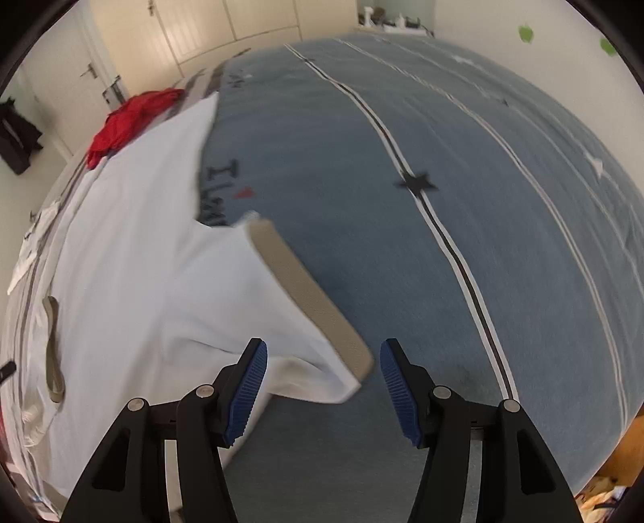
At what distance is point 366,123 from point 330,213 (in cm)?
16.0

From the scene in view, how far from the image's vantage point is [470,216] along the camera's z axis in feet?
0.628

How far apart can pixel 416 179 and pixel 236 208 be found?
0.571 feet

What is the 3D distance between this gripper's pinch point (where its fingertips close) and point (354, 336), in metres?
0.036

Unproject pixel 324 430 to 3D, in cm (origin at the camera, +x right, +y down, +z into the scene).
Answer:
(0.1, 9.3, 13.5)

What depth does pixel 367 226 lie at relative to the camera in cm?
19.6

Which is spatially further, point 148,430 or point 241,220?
point 241,220

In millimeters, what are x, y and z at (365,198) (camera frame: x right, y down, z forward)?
(37, -72, 209)

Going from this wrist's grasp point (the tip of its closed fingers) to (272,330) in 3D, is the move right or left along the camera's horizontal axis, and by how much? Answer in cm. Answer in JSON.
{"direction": "left", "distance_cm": 3.1}

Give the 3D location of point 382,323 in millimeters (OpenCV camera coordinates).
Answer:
(40, 29, 163)

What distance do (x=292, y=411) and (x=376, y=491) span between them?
7.8cm

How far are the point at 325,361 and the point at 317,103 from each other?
0.356m

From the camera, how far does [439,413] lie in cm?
6.7

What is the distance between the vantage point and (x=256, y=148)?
0.259m

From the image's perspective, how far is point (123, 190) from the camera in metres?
0.275

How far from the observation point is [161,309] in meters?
0.172

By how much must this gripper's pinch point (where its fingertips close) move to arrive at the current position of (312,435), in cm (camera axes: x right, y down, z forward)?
(-0.7, 6.0, 0.5)

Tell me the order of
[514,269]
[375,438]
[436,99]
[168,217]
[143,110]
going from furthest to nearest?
[143,110]
[436,99]
[168,217]
[514,269]
[375,438]

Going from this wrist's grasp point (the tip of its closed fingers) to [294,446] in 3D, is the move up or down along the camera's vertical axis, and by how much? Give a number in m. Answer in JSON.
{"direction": "down", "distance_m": 0.068}

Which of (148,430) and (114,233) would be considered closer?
(148,430)

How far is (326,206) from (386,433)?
0.593 ft

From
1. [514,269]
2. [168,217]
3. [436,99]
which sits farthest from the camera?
[436,99]

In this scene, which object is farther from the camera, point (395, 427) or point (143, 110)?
point (143, 110)

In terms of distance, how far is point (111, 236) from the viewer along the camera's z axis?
0.748ft

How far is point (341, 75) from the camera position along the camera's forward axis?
1.229ft

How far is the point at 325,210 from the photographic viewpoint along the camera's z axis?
20.7cm

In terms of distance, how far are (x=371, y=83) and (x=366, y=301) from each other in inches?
16.18
